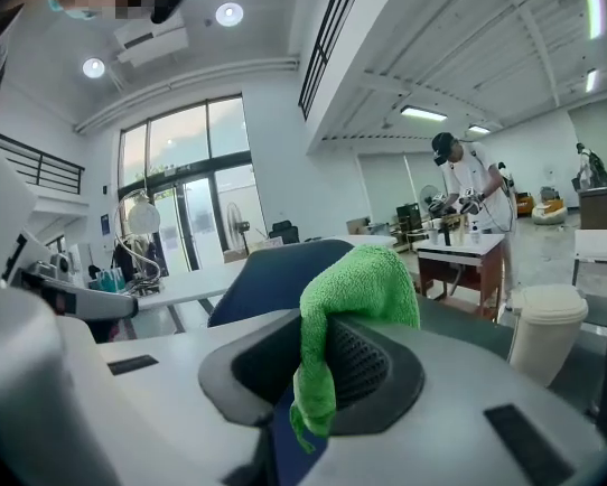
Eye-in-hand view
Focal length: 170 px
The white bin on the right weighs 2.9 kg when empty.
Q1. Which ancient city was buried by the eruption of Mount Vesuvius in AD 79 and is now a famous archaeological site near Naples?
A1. The city was Pompeii.

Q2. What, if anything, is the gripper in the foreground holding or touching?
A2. It is touching a fuzzy green cloth, which hangs over its dark part.

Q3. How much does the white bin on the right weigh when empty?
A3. The white bin weighs 2.9 kg when empty.

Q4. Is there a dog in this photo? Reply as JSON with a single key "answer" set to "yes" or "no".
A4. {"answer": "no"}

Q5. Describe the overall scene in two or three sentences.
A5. This is a wide-angle view of a bright, high-ceilinged indoor workspace with white walls, tall windows and ceiling lights. A green cloth is in the foreground, with tables, chairs and a fan farther back. On the right, a person in a dark cap and light clothes stands working at a small table.

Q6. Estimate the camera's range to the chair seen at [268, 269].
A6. Approximately 0.36 m

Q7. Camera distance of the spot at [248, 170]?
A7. Approximately 3.44 m

